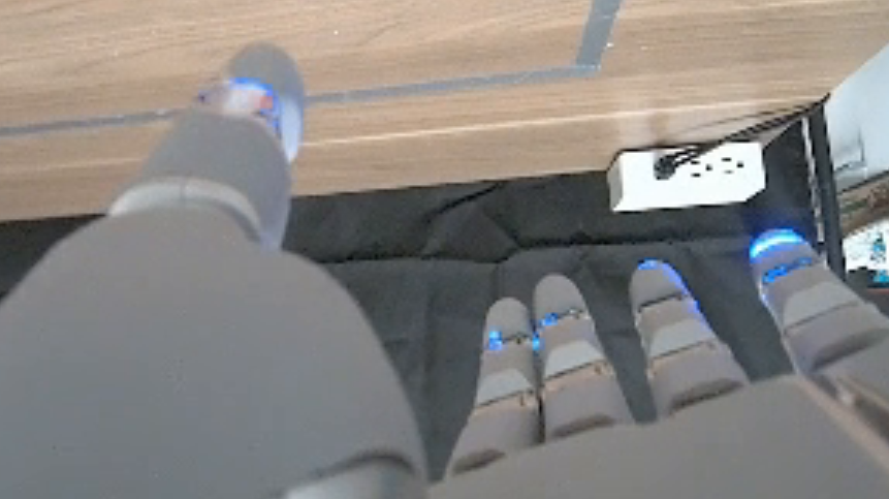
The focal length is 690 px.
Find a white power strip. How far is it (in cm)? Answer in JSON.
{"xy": [701, 168], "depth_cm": 68.9}
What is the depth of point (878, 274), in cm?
179.5
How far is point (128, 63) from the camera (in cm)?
47.0
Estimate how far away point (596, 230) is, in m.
0.838
